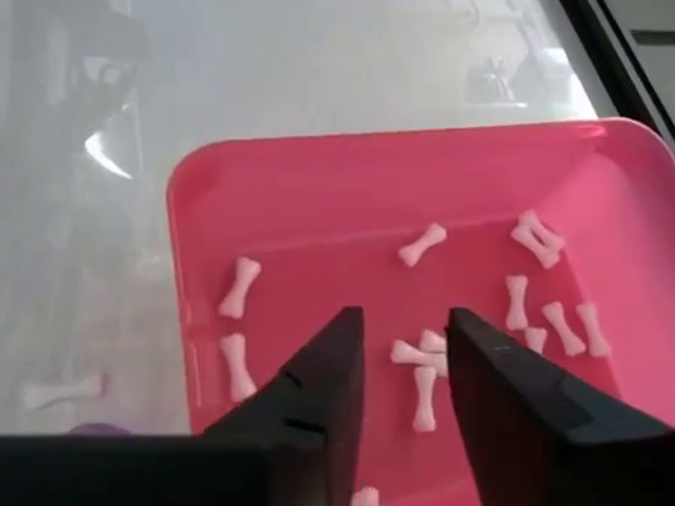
What distance separates the surface at [40, 370] from the camera? -> 18.1 centimeters
quick q: the surface at [357, 15] farther from cam than the surface at [197, 171]? Answer yes or no. -> yes
Give the depth of the surface at [33, 429] relative to the camera. -> 17.3 centimeters
Does the surface at [83, 197] lie farther from the camera than the surface at [201, 237]? Answer yes or no. -> yes
